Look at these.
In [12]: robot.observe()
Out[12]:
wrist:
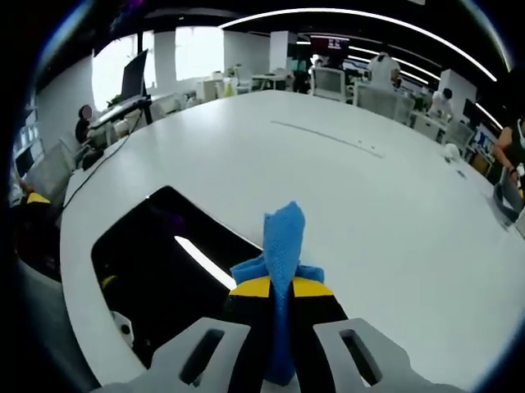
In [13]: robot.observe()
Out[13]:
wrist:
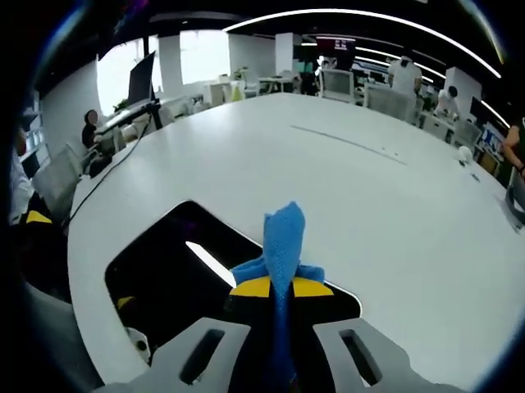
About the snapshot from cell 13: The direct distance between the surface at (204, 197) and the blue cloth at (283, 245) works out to 14.6 centimeters.
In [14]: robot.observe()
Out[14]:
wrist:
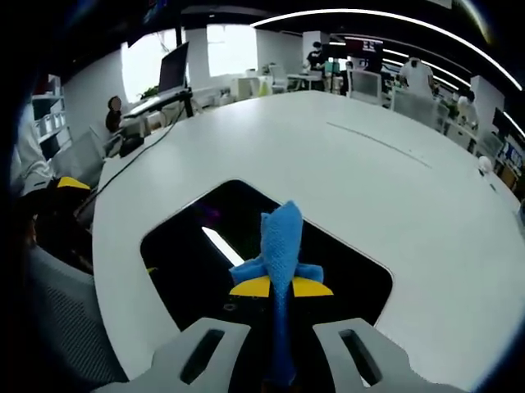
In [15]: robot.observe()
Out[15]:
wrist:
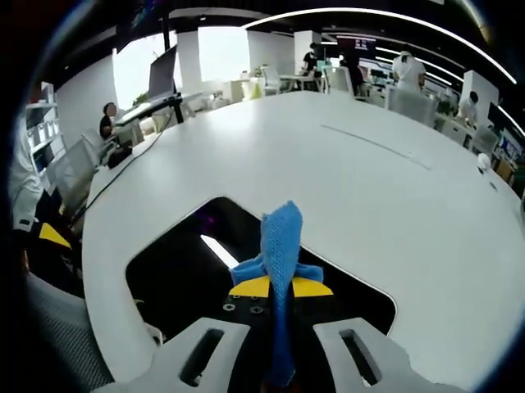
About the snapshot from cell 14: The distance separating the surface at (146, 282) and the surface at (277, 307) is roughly 14.0 centimeters.
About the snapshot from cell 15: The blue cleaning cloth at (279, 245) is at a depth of 11.4 centimeters.
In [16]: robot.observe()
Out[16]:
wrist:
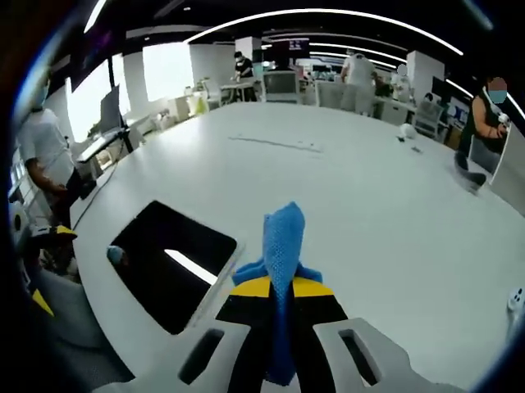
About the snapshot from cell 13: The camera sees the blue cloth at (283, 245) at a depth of 11.5 centimeters.
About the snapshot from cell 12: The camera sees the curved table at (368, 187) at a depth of 23.3 centimeters.
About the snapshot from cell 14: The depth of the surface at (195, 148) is 34.0 centimeters.
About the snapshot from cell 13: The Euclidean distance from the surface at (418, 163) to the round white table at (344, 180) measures 25.3 centimeters.
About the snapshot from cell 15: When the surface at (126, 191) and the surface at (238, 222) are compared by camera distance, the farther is the surface at (126, 191).
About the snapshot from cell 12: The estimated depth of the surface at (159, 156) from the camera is 29.8 centimeters.
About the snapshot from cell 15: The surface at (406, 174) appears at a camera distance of 23.9 centimeters.
